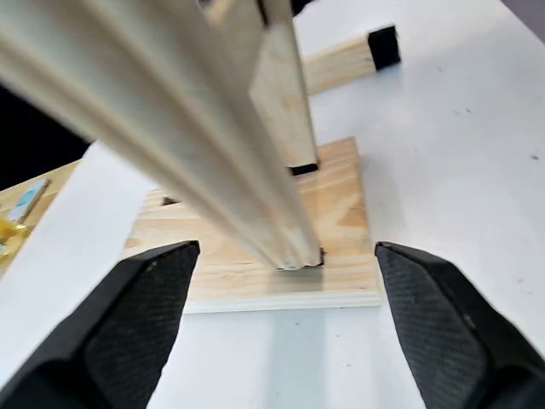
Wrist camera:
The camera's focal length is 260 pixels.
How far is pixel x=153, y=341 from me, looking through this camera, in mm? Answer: 68
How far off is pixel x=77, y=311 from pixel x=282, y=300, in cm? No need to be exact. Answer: 13
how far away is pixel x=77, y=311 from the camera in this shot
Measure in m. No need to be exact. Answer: 0.05
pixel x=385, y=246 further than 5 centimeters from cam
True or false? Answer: true
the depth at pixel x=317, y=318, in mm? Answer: 172
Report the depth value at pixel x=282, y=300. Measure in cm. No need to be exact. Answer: 18
